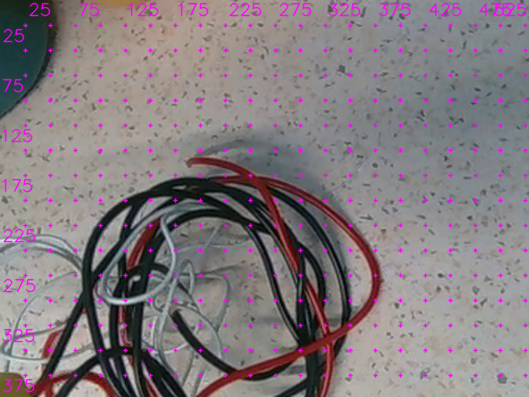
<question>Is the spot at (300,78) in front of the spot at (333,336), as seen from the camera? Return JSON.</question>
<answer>{"estimate": false}</answer>
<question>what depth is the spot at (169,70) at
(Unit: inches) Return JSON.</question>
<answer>{"estimate_in": 11.5}</answer>
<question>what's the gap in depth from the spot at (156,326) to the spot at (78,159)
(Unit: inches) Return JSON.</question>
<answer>{"estimate_in": 2.1}</answer>
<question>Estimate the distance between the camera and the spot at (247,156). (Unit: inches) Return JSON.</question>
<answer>{"estimate_in": 10.5}</answer>
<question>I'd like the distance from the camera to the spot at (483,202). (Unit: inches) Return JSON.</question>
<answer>{"estimate_in": 8.9}</answer>
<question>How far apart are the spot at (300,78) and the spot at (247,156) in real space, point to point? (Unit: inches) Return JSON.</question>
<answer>{"estimate_in": 1.7}</answer>
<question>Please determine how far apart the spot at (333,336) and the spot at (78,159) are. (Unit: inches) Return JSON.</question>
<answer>{"estimate_in": 6.4}</answer>
